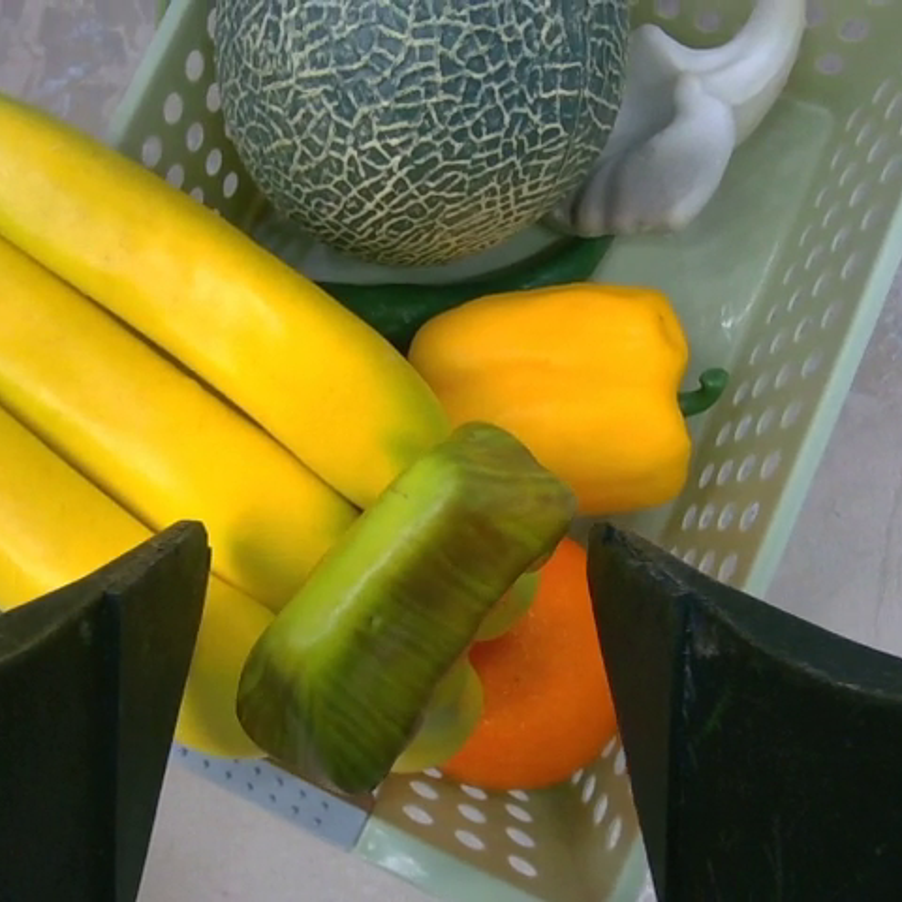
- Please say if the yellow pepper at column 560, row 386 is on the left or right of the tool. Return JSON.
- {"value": "right"}
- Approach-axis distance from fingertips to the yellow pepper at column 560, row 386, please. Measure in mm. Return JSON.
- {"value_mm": 62}
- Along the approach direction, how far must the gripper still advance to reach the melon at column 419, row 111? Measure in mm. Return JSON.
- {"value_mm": 91}
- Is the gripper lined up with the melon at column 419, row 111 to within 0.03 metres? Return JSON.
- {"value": false}
